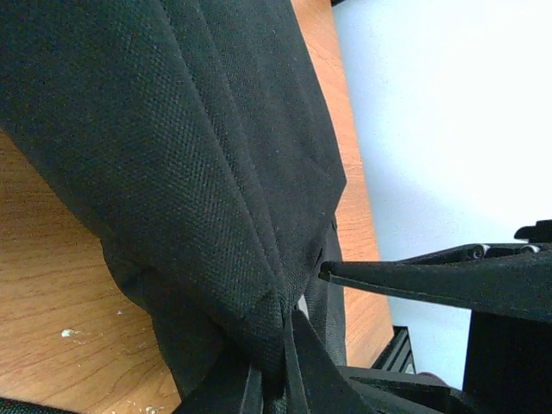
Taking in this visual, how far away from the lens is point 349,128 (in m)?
0.63

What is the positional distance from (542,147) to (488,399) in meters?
0.61

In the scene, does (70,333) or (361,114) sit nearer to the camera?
(70,333)

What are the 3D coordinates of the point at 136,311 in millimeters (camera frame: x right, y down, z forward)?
(-84, 64, 208)

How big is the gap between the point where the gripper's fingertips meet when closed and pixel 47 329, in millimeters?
136

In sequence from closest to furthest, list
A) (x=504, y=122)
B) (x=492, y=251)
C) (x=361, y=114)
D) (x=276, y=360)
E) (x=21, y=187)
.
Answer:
1. (x=276, y=360)
2. (x=492, y=251)
3. (x=21, y=187)
4. (x=504, y=122)
5. (x=361, y=114)

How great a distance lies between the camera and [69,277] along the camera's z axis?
0.588 feet

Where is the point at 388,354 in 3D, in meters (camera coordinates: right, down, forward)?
(0.200, 0.251, 0.577)

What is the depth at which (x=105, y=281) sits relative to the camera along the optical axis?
195 mm

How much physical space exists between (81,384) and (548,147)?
71.7cm

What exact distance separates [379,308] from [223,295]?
22.41 inches

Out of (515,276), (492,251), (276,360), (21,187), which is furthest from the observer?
(21,187)

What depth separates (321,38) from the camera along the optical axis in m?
0.59

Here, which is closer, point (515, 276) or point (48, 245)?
point (515, 276)

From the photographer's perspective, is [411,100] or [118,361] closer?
[118,361]

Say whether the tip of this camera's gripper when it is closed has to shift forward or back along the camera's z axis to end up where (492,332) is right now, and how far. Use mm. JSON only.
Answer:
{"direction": "forward", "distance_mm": 39}

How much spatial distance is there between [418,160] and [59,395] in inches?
26.36

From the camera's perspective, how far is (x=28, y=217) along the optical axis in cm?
16.8

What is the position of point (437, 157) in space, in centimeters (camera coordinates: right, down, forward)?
(32.1, -10.0, 65.3)

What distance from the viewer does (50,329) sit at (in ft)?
0.55

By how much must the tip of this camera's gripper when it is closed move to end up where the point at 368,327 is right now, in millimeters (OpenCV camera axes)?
(149, 150, 427)

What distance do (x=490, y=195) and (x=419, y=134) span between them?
17.2cm

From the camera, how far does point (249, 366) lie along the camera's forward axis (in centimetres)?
6.7

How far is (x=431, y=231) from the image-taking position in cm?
66.4

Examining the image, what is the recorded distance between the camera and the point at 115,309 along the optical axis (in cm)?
19.7

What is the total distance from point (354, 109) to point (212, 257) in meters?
0.73

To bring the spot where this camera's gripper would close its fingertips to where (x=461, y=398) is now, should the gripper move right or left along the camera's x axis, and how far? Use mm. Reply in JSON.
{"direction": "right", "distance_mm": 71}
